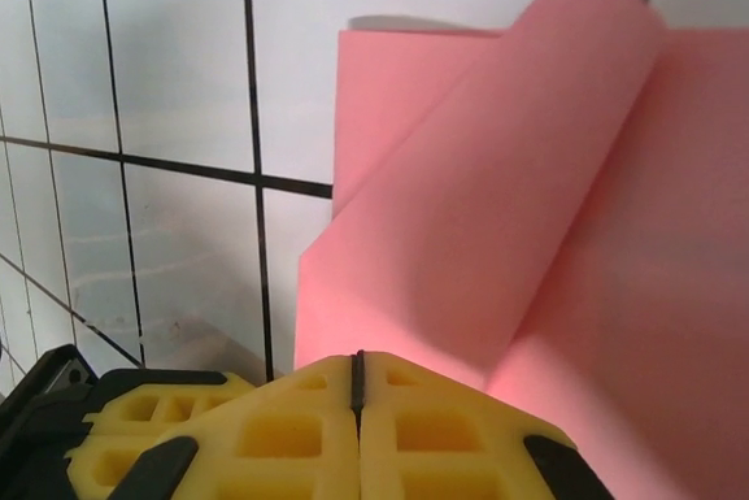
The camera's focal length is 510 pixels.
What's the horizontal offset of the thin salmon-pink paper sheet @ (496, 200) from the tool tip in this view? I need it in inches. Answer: 1 to the right
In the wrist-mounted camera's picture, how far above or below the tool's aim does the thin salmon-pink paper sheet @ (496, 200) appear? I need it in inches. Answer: 1 up
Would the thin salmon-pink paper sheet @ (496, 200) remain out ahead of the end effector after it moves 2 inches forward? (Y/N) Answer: N.
